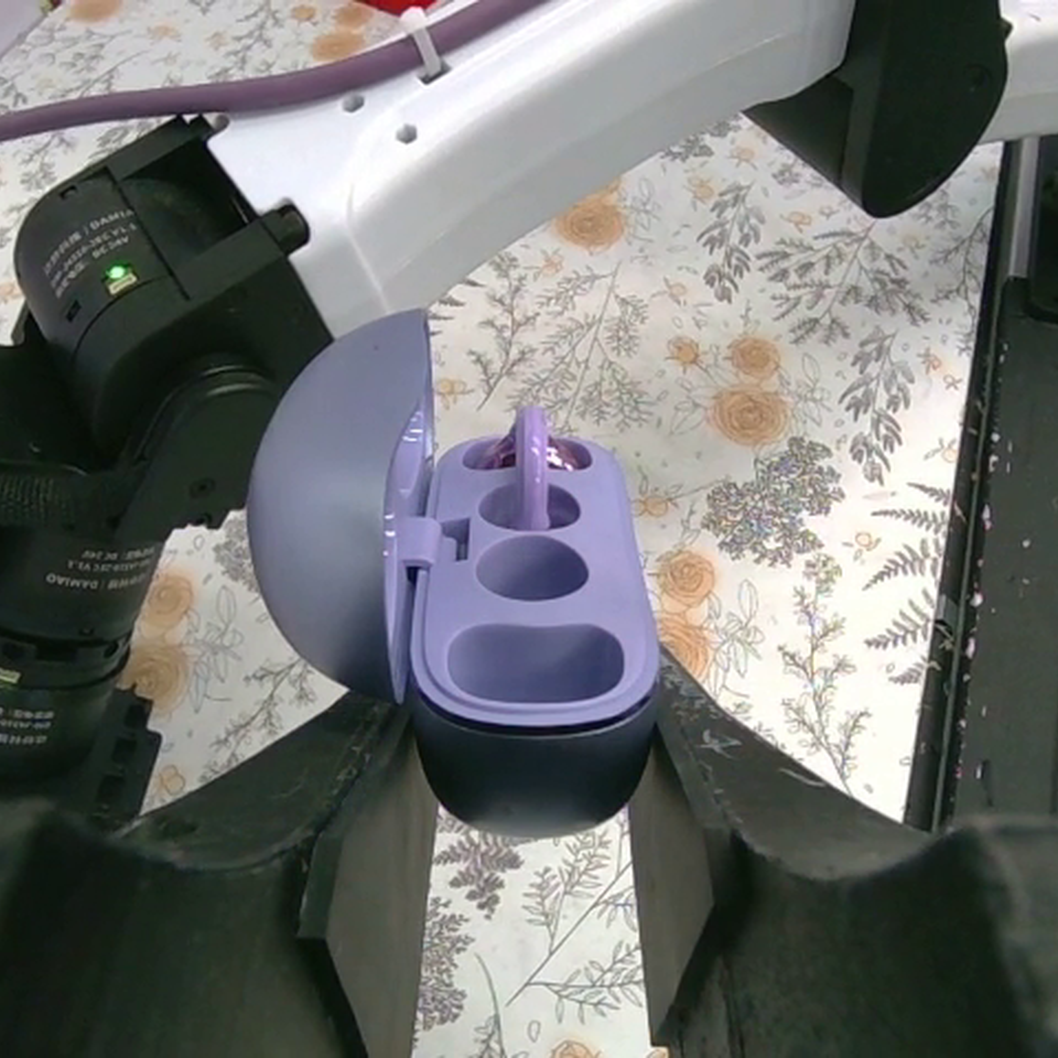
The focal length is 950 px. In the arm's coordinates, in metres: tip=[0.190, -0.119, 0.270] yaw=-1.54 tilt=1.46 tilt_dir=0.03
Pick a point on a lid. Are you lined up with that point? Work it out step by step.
Lid: pixel (338, 532)
Where the gripper would land if it went straight down: (532, 658)
Gap right in the picture ≈ -0.017 m
Gap up in the picture ≈ -0.011 m (measured in the arm's xy plane; from this camera angle, the point appears above the landing spot)
Picture right, in the arm's axes = (cos(yaw), sin(yaw)) = (cos(-1.54), sin(-1.54)) = (0.031, -1.000)
Picture up, in the arm's axes = (-sin(yaw), cos(yaw)) = (1.000, 0.031)
Move = gap right · picture right + gap up · picture up = -0.017 · (0.031, -1.000) + (-0.011) · (1.000, 0.031) = (-0.012, 0.017) m
Goal = tip + move = (0.190, -0.119) + (-0.012, 0.017) = (0.178, -0.102) m
Distance to move = √((-0.012)² + 0.017²) = 0.021 m
Lined up (within 0.02 m)? 0.021 ≥ 0.02, so no
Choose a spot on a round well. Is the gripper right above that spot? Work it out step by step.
Round well: pixel (534, 569)
Where the gripper would land if it went straight down: (532, 658)
Gap right in the picture ≈ 0.002 m
Gap up in the picture ≈ -0.005 m (measured in the arm's xy plane; from this camera angle, the point appears above the landing spot)
Picture right, in the arm's axes = (cos(yaw), sin(yaw)) = (cos(-1.54), sin(-1.54)) = (0.031, -1.000)
Picture up, in the arm's axes = (-sin(yaw), cos(yaw)) = (1.000, 0.031)
Move = gap right · picture right + gap up · picture up = 0.002 · (0.031, -1.000) + (-0.005) · (1.000, 0.031) = (-0.005, -0.002) m
Goal = tip + move = (0.190, -0.119) + (-0.005, -0.002) = (0.185, -0.121) m
Distance to move = √((-0.005)² + (-0.002)²) = 0.005 m
Lined up (within 0.02 m)? 0.005 < 0.02, so yes
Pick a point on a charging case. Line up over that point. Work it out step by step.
Charging case: pixel (534, 686)
Where the gripper would land if it went straight down: (532, 658)
Gap right in the picture ≈ 0.002 m
Gap up in the picture ≈ -0.022 m
Picture right, in the arm's axes = (cos(yaw), sin(yaw)) = (cos(-1.54), sin(-1.54)) = (0.031, -1.000)
Picture up, in the arm's axes = (-sin(yaw), cos(yaw)) = (1.000, 0.031)
Move = gap right · picture right + gap up · picture up = 0.002 · (0.031, -1.000) + (-0.022) · (1.000, 0.031) = (-0.022, -0.003) m
Goal = tip + move = (0.190, -0.119) + (-0.022, -0.003) = (0.168, -0.122) m
Distance to move = √((-0.022)² + (-0.003)²) = 0.022 m
Lined up to begin with (within 0.02 m)? 0.022 ≥ 0.02, so no
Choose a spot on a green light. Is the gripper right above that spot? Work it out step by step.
Green light: pixel (120, 274)
Where the gripper would land if it went straight down: (532, 658)
Gap right in the picture ≈ -0.101 m
Gap up in the picture ≈ 0.111 m
Picture right, in the arm's axes = (cos(yaw), sin(yaw)) = (cos(-1.54), sin(-1.54)) = (0.031, -1.000)
Picture up, in the arm's axes = (-sin(yaw), cos(yaw)) = (1.000, 0.031)
Move = gap right · picture right + gap up · picture up = -0.101 · (0.031, -1.000) + 0.111 · (1.000, 0.031) = (0.108, 0.104) m
Goal = tip + move = (0.190, -0.119) + (0.108, 0.104) = (0.298, -0.015) m
Distance to move = √(0.108² + 0.104²) = 0.150 m
Lined up (within 0.02 m)? 0.150 ≥ 0.02, so no
